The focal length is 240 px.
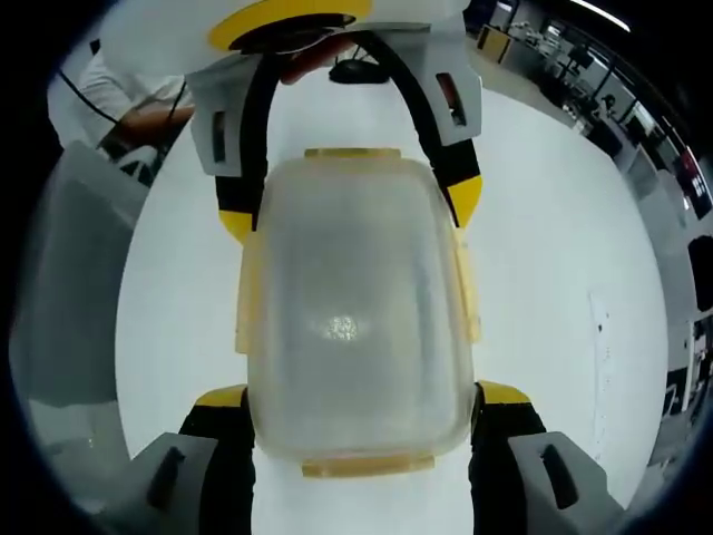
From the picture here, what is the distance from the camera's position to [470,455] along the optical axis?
0.14 m

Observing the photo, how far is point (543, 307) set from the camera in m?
0.19

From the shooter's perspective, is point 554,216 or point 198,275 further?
point 554,216

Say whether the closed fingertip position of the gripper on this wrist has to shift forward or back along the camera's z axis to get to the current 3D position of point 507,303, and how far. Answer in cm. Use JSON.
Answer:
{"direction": "forward", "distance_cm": 5.9}

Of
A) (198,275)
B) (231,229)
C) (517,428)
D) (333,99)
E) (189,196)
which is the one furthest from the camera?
(333,99)

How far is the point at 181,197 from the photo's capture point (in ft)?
0.67

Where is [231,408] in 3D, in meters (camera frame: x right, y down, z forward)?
(-0.052, 0.054, 0.074)

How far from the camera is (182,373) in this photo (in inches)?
5.91

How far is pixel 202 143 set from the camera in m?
0.07

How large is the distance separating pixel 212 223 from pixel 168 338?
119 millimetres

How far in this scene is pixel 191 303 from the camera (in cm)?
17.0

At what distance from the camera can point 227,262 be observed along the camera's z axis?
0.18 m

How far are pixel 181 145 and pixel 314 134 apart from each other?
215mm

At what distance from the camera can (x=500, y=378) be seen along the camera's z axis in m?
0.17

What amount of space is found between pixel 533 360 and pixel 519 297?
0.212 feet

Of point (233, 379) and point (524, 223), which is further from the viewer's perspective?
point (524, 223)

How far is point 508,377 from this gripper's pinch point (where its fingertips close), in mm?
132

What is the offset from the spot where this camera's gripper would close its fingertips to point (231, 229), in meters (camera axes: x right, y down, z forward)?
(-0.087, -0.083, -0.005)

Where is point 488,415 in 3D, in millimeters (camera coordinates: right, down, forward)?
(51, 56, 72)

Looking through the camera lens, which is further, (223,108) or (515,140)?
(515,140)

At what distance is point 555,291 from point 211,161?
1.029 ft

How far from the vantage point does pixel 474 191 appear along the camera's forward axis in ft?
0.36

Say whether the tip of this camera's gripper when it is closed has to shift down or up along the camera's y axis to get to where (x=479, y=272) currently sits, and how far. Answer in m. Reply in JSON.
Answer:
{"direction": "up", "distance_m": 0.058}

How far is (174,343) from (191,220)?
126 mm

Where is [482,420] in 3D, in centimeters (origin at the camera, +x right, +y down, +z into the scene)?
(4.9, 5.8, 7.1)

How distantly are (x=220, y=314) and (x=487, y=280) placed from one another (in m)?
0.23

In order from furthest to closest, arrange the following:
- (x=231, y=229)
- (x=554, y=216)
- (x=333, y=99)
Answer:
1. (x=333, y=99)
2. (x=554, y=216)
3. (x=231, y=229)
